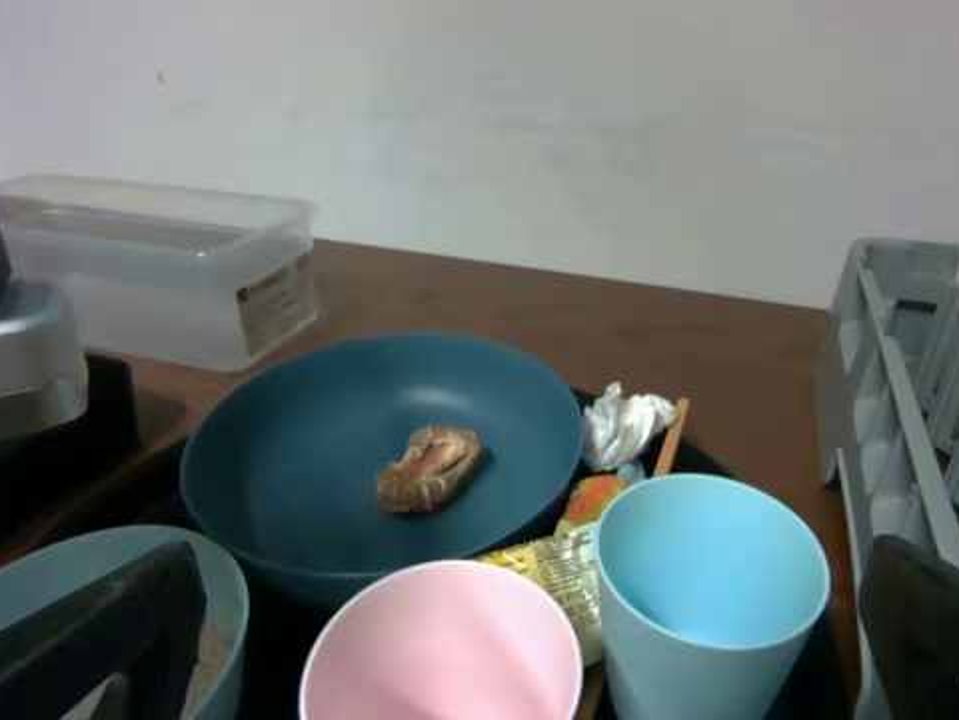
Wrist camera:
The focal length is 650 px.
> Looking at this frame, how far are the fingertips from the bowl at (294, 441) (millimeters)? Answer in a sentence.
That's about 320 millimetres.
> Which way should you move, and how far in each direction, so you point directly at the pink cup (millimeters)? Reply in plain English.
29 millimetres to the left and 105 millimetres down, then it's aligned.
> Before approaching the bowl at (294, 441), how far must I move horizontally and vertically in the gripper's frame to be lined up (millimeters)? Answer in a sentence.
To line the gripper up with the bowl at (294, 441) in its own frame, it should move 142 millimetres to the left and 133 millimetres down.
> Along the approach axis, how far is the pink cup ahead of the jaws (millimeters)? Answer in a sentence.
The pink cup is 83 millimetres ahead.
